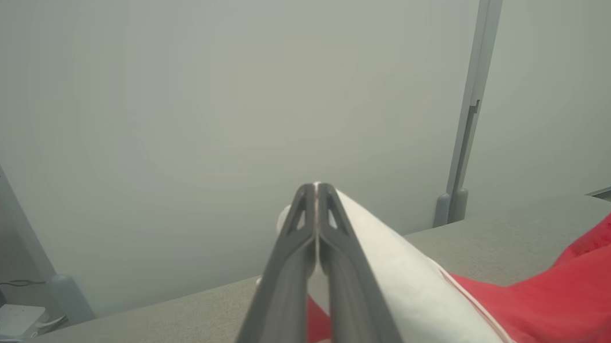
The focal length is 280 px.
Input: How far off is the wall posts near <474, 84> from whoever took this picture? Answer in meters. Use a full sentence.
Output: The camera sees the wall posts near <474, 84> at a depth of 0.669 meters.
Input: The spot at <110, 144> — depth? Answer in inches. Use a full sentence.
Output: From the viewpoint of this photo, the spot at <110, 144> is 20.0 inches away.
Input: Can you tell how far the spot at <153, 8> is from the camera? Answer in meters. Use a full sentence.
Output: The estimated depth of the spot at <153, 8> from the camera is 0.446 meters.
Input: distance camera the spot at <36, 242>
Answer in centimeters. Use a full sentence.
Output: The spot at <36, 242> is at a depth of 54.3 centimeters.
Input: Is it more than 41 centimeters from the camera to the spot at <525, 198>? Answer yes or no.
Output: yes
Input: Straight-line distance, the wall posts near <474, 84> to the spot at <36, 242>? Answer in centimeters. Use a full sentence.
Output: Measured point to point, the wall posts near <474, 84> and the spot at <36, 242> are 100.1 centimeters apart.
